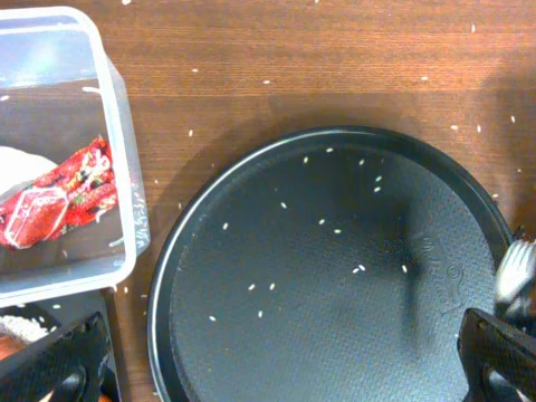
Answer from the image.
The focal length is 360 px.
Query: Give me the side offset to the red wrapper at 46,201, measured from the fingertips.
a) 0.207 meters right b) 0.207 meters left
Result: b)
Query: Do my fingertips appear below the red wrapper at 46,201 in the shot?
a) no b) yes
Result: b)
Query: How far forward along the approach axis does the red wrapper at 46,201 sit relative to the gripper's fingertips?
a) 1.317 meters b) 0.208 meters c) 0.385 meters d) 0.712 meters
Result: b)
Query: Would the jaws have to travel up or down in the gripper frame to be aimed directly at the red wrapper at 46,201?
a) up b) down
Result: b)
